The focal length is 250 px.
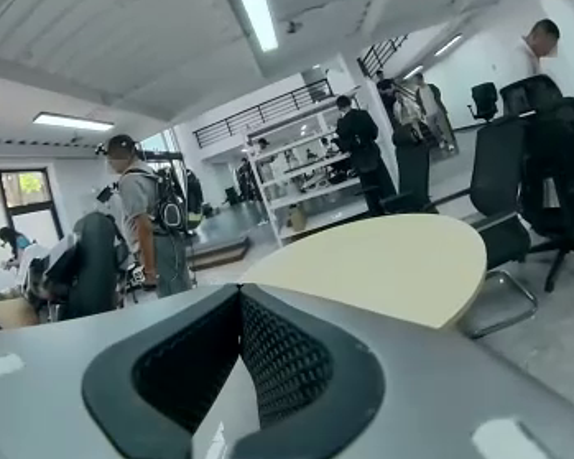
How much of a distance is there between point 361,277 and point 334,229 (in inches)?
23.11

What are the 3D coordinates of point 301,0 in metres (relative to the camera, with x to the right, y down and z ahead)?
(0.295, -2.560, 2.095)

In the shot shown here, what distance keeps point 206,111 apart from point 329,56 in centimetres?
242.5

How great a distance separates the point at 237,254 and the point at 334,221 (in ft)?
5.313

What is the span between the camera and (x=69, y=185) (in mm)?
3401

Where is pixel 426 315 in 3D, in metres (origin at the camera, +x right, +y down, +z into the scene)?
(0.352, 0.225, 0.618)

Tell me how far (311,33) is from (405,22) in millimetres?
1922

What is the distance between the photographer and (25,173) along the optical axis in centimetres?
269.9

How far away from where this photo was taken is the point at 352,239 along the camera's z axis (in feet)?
4.149

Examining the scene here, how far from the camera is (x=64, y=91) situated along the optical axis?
5.505 feet

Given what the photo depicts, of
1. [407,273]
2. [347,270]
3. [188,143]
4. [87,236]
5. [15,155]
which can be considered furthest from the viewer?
[188,143]

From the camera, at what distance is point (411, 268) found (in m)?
0.837

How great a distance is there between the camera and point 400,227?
116.9 centimetres

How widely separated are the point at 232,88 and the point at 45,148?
360.3 cm

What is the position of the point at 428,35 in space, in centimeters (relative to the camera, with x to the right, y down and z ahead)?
(342.3, -402.9, 422.3)

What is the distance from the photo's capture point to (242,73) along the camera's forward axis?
11.443 ft

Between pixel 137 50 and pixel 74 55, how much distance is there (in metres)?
0.676

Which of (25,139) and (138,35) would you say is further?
(25,139)

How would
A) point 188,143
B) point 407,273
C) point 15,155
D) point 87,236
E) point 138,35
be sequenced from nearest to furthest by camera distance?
point 87,236
point 407,273
point 138,35
point 15,155
point 188,143

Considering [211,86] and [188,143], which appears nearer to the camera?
[211,86]

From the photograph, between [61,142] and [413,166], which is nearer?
[413,166]

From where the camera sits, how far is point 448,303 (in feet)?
2.025

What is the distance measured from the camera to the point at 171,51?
214.4 centimetres
